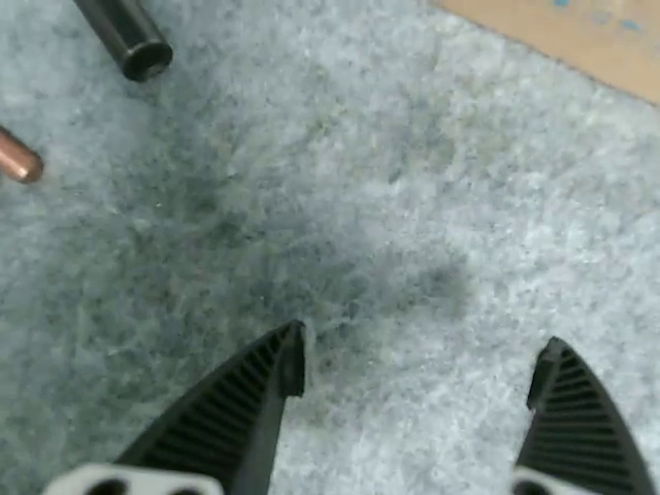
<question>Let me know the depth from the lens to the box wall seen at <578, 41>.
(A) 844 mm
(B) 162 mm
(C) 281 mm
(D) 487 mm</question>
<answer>(B) 162 mm</answer>
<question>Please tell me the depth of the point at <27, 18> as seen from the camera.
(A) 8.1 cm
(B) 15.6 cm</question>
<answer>(B) 15.6 cm</answer>
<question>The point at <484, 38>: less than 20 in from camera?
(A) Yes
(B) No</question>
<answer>(A) Yes</answer>
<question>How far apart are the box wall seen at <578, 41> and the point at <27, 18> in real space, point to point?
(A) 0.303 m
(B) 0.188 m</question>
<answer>(B) 0.188 m</answer>
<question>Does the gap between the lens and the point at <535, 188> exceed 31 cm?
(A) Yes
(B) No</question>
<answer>(B) No</answer>
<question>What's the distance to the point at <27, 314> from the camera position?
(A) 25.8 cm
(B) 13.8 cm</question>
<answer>(B) 13.8 cm</answer>
